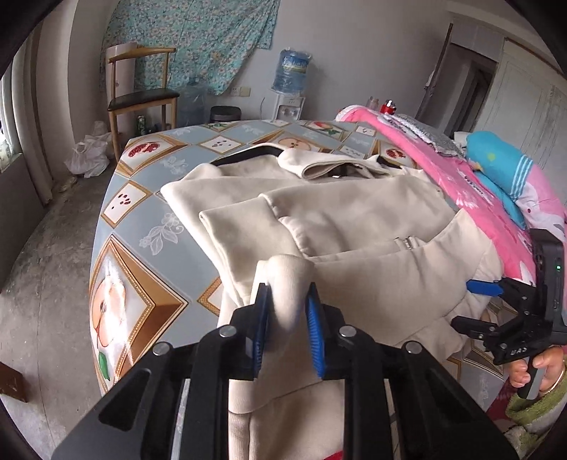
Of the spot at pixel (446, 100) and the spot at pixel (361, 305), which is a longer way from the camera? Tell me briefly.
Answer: My answer is the spot at pixel (446, 100).
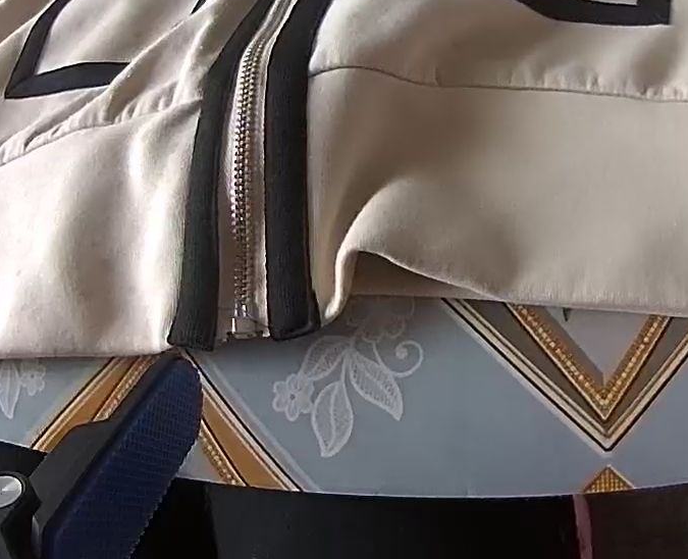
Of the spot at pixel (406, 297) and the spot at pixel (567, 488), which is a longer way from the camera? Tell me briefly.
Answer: My answer is the spot at pixel (406, 297).
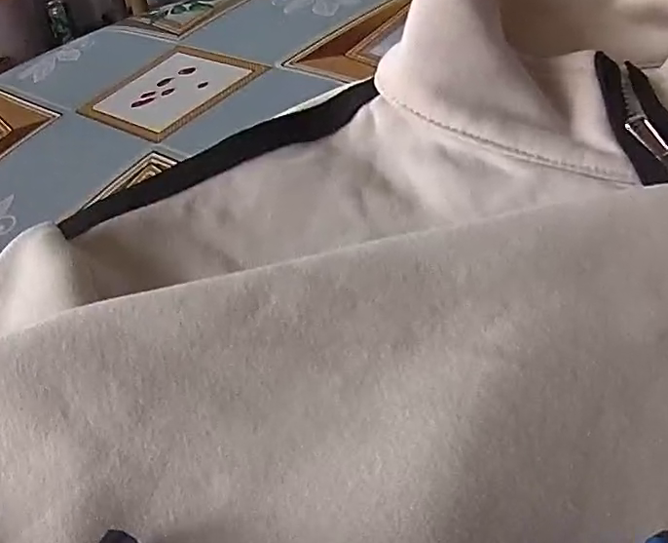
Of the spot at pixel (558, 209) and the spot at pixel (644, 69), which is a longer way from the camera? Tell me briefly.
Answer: My answer is the spot at pixel (644, 69).
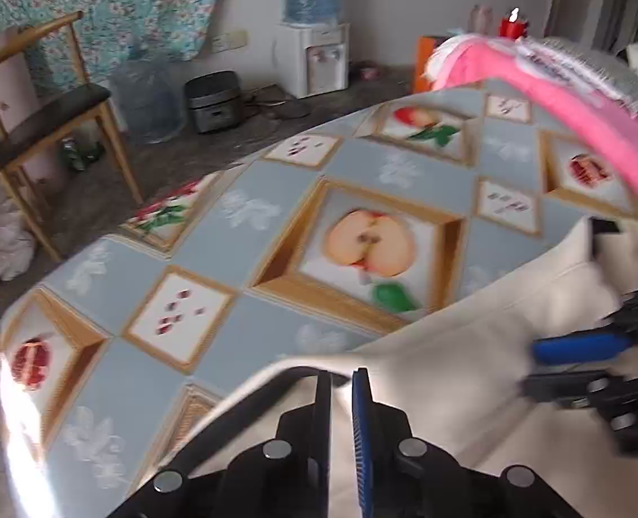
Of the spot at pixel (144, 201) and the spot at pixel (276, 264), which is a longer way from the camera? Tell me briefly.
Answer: My answer is the spot at pixel (144, 201).
